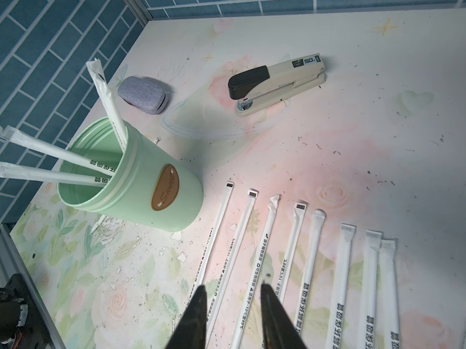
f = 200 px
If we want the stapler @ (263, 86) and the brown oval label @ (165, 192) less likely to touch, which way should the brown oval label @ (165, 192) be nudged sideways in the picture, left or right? left
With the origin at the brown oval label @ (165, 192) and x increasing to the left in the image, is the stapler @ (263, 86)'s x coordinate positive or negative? negative
